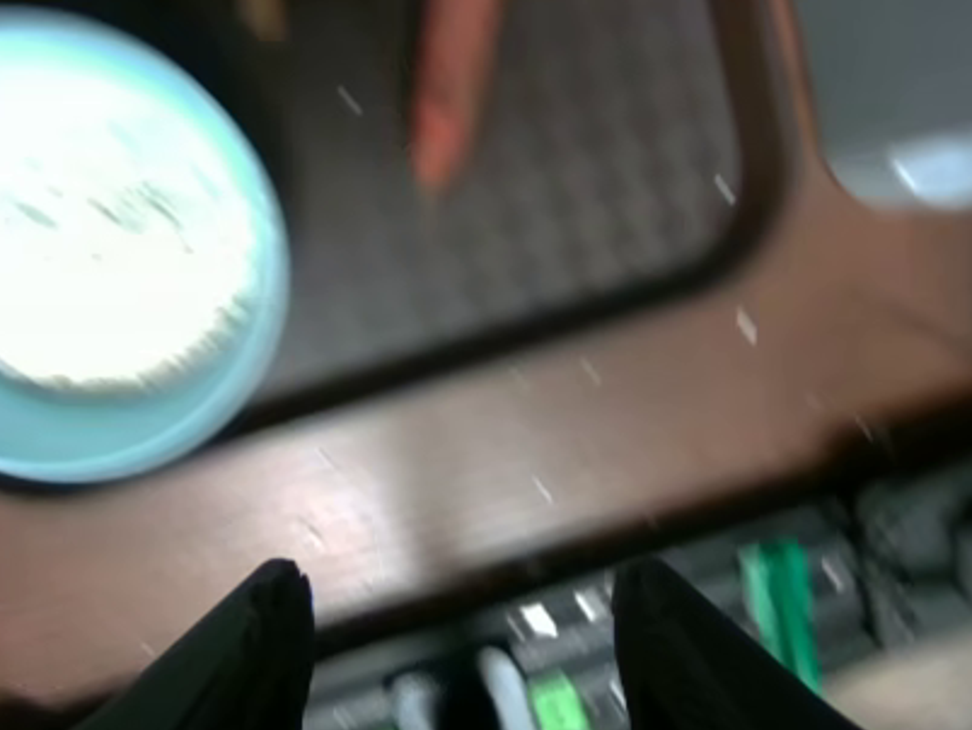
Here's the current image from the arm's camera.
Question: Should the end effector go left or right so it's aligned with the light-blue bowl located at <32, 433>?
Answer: Left.

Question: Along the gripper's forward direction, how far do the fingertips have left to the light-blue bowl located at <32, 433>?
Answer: 116mm.

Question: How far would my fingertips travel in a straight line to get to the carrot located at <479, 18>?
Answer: 184mm.

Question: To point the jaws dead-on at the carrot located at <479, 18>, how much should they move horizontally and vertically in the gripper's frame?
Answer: Right: 7mm, up: 51mm.

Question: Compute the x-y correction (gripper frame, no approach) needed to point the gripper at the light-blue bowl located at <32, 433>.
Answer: Left: 121mm, down: 55mm.

